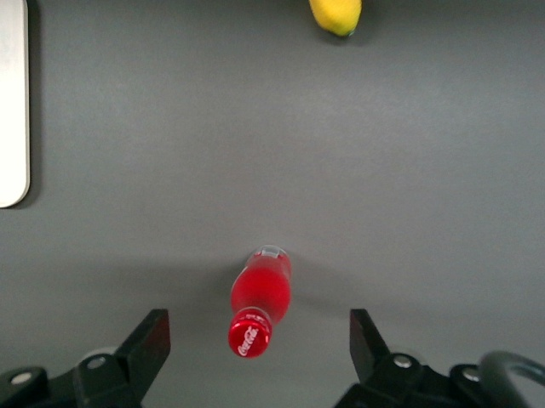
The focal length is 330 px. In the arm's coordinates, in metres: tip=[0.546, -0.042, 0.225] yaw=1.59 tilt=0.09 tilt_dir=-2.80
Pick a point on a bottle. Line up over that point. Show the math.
Bottle: at (258, 299)
Where the gripper would land: (275, 239)
Gap right in the picture: about -0.006 m
Gap up in the picture: about -0.019 m
Picture right, in the arm's axes = (cos(yaw), sin(yaw)) = (cos(1.59), sin(1.59)) = (-0.019, 1.000)
Picture up, in the arm's axes = (-sin(yaw), cos(yaw)) = (-1.000, -0.019)
Move = gap right * picture right + gap up * picture up = -0.006 * (-0.019, 1.000) + (-0.019) * (-1.000, -0.019) = (0.019, -0.006) m
Goal = tip + move = (0.546, -0.042) + (0.019, -0.006) = (0.565, -0.048) m
Length of the move = sqrt(0.019^2 + (-0.006)^2) = 0.01992 m
Lined up to begin with (within 0.02 m)? 0.01992 < 0.02, so yes
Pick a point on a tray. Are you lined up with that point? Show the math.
Tray: at (13, 103)
Where the gripper would land: (275, 239)
Gap right in the picture: about -0.309 m
Gap up in the picture: about 0.171 m
Picture right, in the arm's axes = (cos(yaw), sin(yaw)) = (cos(1.59), sin(1.59)) = (-0.019, 1.000)
Picture up, in the arm's axes = (-sin(yaw), cos(yaw)) = (-1.000, -0.019)
Move = gap right * picture right + gap up * picture up = -0.309 * (-0.019, 1.000) + 0.171 * (-1.000, -0.019) = (-0.165, -0.312) m
Goal = tip + move = (0.546, -0.042) + (-0.165, -0.312) = (0.381, -0.354) m
Length of the move = sqrt((-0.165)^2 + (-0.312)^2) = 0.353 m
Lined up (within 0.02 m)? 0.353 >= 0.02, so no
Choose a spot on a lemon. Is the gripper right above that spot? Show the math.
Lemon: at (335, 14)
Where the gripper would land: (275, 239)
Gap right in the picture: about 0.070 m
Gap up in the picture: about 0.238 m
Picture right, in the arm's axes = (cos(yaw), sin(yaw)) = (cos(1.59), sin(1.59)) = (-0.019, 1.000)
Picture up, in the arm's axes = (-sin(yaw), cos(yaw)) = (-1.000, -0.019)
Move = gap right * picture right + gap up * picture up = 0.070 * (-0.019, 1.000) + 0.238 * (-1.000, -0.019) = (-0.239, 0.065) m
Goal = tip + move = (0.546, -0.042) + (-0.239, 0.065) = (0.307, 0.023) m
Length of the move = sqrt((-0.239)^2 + 0.065^2) = 0.248 m
Lined up (within 0.02 m)? 0.248 >= 0.02, so no
